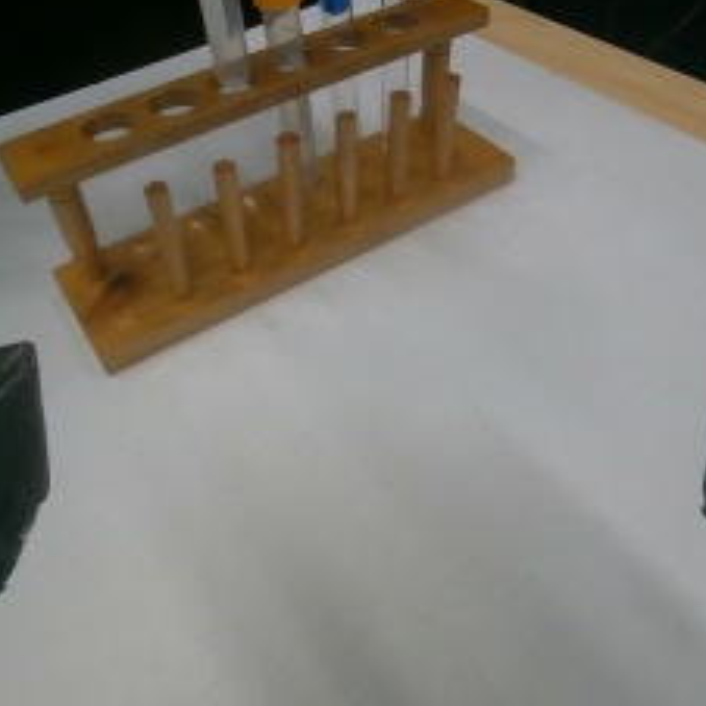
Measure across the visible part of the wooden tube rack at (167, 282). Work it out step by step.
True span: about 19.4 cm
Edge pixels: (73, 250), (459, 79)
Span in pixels = sqrt((459 - 73)^2 + (250 - 79)^2) = 422 px
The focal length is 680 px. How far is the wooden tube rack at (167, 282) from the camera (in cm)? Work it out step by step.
Depth = focal length * true span / span in pixels = 680 * 19.4 / 422 = 31.3 cm
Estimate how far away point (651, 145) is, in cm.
39.2
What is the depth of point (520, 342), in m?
0.30
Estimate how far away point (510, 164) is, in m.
0.36
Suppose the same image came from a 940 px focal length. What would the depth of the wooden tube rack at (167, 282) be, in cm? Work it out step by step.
Depth = focal length * true span / span in pixels = 940 * 19.4 / 422 = 43.2 cm
